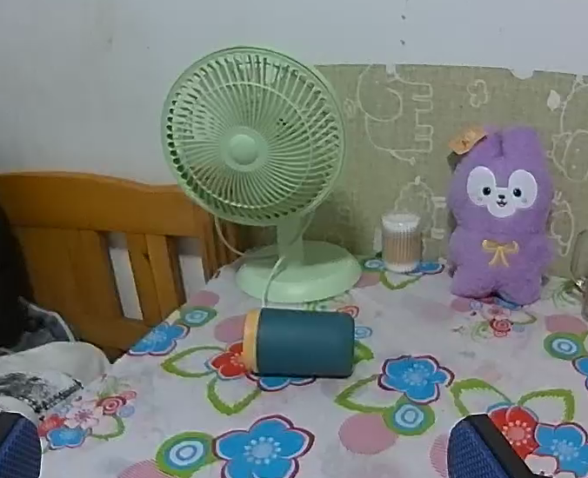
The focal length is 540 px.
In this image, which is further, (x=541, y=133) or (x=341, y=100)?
(x=341, y=100)

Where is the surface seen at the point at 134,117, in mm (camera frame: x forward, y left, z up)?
(883, 272, 213)

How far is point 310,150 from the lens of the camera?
590mm

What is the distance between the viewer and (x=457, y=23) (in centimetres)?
65.1

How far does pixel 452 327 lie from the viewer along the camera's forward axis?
60.9cm

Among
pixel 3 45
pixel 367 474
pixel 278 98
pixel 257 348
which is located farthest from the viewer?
pixel 3 45

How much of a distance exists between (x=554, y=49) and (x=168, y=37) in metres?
0.579

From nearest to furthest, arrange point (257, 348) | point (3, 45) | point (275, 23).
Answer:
point (257, 348), point (275, 23), point (3, 45)

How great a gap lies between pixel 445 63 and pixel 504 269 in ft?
0.923

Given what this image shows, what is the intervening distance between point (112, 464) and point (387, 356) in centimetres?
30.4

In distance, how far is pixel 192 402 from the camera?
1.667ft

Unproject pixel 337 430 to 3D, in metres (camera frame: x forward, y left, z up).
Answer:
(0.459, -0.041, -0.171)

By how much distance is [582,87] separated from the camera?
0.617 meters

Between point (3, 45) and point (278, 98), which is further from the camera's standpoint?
point (3, 45)

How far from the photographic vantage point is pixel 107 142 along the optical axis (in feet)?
3.026

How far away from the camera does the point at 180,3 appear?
77.6cm

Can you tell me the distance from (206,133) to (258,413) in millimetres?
316

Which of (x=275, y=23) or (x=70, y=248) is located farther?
(x=70, y=248)

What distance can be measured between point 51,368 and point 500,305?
65.8cm

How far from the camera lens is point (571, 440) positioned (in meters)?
0.409

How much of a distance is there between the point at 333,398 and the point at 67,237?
71.6 cm

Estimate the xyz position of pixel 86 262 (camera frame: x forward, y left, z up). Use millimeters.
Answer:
(1013, 413, -45)

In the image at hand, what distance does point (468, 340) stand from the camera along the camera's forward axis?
57.8 centimetres
